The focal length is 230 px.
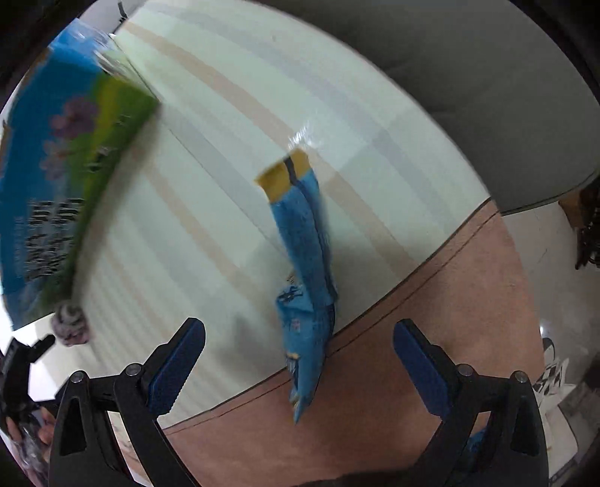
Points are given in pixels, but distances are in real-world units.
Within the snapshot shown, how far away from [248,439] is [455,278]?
0.26m

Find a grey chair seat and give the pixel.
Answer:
(488, 86)

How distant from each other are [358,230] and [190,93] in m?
0.16

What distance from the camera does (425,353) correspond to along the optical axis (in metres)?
0.08

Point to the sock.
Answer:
(71, 324)

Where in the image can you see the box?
(64, 180)

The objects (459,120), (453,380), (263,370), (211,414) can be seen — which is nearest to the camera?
(453,380)

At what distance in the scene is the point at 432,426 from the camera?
15.5 cm

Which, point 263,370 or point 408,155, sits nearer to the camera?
point 408,155

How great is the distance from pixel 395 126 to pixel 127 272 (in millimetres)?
240

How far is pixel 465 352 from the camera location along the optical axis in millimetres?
136

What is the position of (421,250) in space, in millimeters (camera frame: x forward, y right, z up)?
(128, 76, 2)

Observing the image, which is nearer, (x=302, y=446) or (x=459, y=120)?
(x=459, y=120)

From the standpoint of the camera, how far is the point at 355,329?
0.476 ft

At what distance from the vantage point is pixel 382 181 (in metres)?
0.12

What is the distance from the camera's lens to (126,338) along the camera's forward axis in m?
0.19

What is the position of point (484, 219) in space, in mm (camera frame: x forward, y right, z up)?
(116, 124, 22)

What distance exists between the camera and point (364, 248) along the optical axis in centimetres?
13.4

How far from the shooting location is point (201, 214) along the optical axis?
146mm

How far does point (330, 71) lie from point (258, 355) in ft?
0.68
